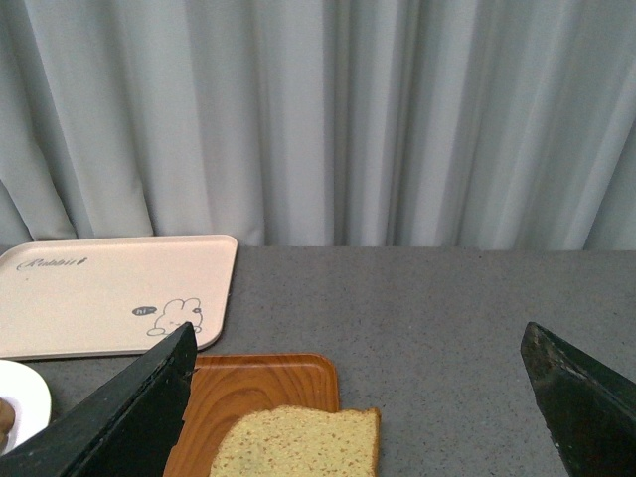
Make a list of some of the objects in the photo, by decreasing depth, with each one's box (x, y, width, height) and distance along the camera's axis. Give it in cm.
1. gray curtain: [0, 0, 636, 249], 62.8 cm
2. brown wooden tray: [164, 354, 175, 123], 42.8 cm
3. white plate: [0, 360, 51, 95], 40.2 cm
4. bread slice: [210, 405, 171, 72], 35.5 cm

